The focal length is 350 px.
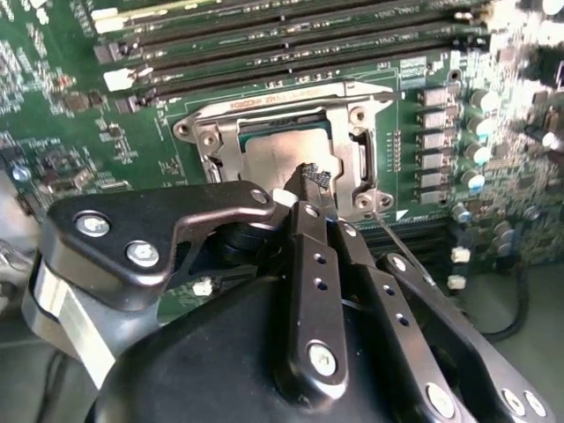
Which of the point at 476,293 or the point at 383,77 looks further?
the point at 476,293

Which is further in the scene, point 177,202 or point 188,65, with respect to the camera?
point 188,65

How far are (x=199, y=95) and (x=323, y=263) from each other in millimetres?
103

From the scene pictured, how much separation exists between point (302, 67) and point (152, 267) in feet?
0.37

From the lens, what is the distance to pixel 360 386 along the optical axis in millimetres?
70

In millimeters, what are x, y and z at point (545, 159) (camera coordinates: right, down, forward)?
(135, -25, 176)

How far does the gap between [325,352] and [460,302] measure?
16.9 cm

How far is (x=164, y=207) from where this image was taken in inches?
3.41

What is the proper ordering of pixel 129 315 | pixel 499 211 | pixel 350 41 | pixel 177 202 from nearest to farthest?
pixel 129 315, pixel 177 202, pixel 350 41, pixel 499 211

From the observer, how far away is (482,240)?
0.20 m

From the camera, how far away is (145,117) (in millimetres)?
162

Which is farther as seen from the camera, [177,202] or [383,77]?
[383,77]

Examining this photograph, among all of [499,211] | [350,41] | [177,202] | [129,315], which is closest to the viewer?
[129,315]

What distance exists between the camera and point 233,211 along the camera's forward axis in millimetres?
100

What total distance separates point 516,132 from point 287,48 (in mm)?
119

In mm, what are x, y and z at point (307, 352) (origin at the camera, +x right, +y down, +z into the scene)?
(5, 26, 63)

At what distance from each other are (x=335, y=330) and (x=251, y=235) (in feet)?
0.15

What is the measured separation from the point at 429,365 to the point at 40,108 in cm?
18.4

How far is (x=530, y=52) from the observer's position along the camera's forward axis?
0.15 meters

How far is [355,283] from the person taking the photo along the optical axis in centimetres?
9.9

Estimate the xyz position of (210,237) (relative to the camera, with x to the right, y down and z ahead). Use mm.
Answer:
(-22, 9, 110)

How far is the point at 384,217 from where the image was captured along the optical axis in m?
0.19

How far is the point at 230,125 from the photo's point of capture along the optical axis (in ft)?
0.52
